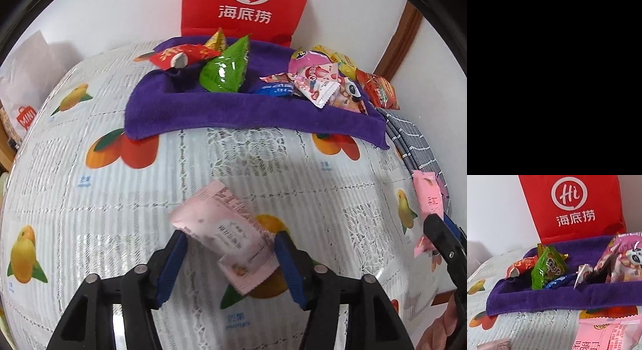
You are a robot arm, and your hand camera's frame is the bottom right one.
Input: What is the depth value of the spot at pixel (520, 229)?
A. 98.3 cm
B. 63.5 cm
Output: B
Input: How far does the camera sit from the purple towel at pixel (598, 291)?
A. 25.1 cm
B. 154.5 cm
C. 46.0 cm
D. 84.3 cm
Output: A
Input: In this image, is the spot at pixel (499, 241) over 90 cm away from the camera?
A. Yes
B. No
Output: B
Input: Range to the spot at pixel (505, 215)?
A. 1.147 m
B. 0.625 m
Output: B
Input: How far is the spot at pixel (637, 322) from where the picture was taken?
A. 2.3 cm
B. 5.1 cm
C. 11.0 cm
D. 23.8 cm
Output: C
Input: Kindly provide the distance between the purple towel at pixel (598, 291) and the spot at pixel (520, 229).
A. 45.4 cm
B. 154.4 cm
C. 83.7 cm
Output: A
